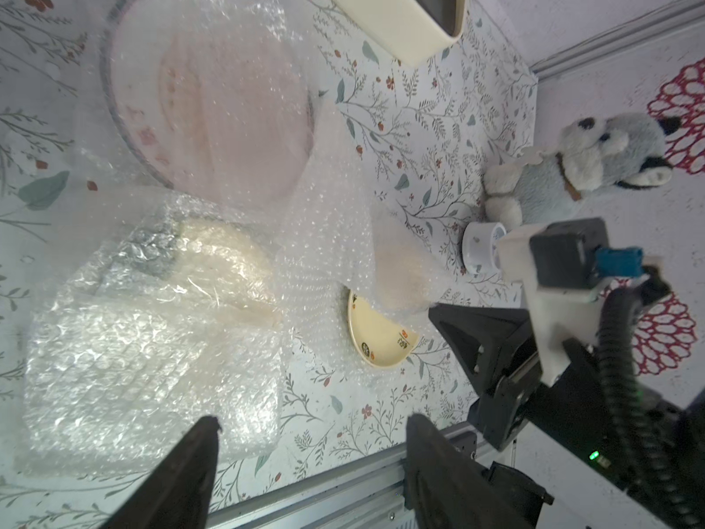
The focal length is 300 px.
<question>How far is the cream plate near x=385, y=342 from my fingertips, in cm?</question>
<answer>32.3 cm.</answer>
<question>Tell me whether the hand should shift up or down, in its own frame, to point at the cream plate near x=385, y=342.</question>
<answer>Down.</answer>
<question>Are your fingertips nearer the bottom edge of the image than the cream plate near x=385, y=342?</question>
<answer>Yes.</answer>
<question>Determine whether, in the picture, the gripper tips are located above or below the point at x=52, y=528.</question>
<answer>Above.</answer>
